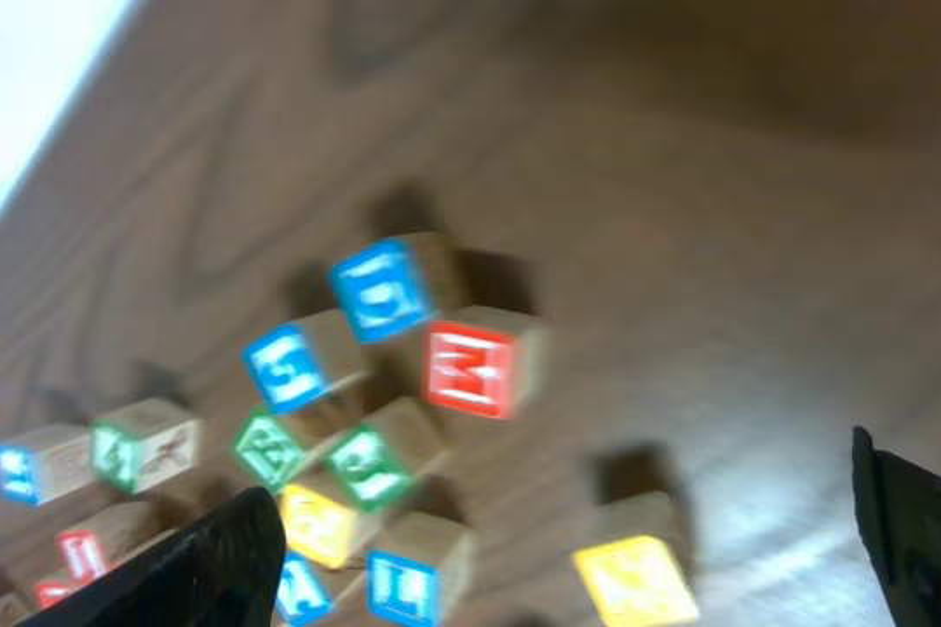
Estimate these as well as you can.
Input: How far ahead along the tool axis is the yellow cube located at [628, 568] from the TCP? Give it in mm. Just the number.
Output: 63
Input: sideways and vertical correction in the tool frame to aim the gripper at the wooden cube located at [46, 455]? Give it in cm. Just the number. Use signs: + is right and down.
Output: [-26.3, 11.8]
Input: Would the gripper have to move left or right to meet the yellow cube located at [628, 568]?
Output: right
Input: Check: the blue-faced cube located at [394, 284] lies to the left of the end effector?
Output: yes
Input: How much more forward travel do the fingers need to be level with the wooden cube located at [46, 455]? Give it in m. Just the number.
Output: 0.159
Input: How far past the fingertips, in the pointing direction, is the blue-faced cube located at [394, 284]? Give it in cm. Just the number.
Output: 10.9
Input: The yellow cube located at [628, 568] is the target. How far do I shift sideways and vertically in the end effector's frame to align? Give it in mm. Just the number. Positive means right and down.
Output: [25, 84]
